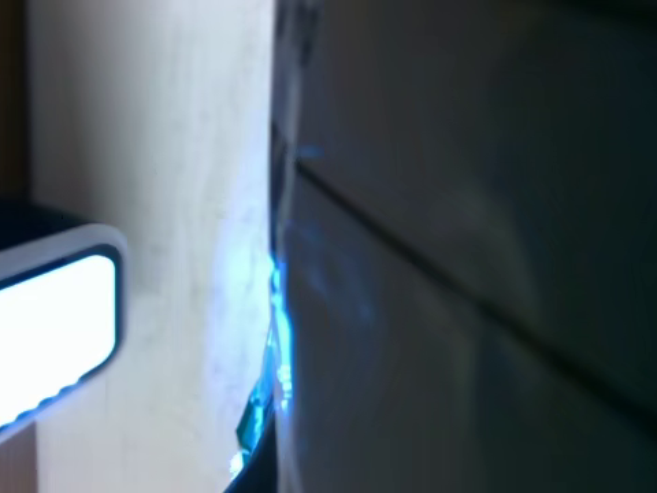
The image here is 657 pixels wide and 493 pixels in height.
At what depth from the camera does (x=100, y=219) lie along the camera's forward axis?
0.250 meters

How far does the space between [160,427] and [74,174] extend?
0.177 metres

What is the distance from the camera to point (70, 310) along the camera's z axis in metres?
0.183

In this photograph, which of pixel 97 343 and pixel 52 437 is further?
pixel 52 437

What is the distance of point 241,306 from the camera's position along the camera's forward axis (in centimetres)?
25.7

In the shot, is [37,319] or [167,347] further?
[167,347]

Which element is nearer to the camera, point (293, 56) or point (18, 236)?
point (18, 236)

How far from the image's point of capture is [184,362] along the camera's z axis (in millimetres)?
278

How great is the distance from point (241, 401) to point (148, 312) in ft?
0.266

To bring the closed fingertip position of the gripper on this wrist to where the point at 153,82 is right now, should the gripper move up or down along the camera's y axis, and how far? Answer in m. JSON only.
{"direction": "up", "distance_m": 0.116}

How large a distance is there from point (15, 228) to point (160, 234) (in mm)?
79

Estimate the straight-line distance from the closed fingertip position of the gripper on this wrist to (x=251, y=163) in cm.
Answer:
15.8

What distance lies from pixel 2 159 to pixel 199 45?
11.9cm

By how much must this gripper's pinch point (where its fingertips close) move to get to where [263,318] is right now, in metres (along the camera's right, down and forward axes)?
(-0.036, 0.007, 0.163)

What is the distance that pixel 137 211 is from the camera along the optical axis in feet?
0.805

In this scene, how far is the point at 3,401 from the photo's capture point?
17.0 cm

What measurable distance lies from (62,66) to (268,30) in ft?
0.362

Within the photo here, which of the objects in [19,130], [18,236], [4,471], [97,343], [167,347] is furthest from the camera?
[4,471]

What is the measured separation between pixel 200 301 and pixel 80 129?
0.114 m

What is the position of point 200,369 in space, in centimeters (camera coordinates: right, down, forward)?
(-8.0, 7.7, 27.8)

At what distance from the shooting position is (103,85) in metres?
0.223

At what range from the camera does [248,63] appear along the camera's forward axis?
210 millimetres

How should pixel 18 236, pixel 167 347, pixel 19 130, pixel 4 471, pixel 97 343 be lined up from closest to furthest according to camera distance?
pixel 18 236
pixel 97 343
pixel 19 130
pixel 167 347
pixel 4 471

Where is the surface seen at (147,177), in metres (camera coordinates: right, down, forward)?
(-0.098, -0.037, 0.237)

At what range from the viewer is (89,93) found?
0.740 feet

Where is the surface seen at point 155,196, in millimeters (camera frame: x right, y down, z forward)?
(-95, -27, 240)
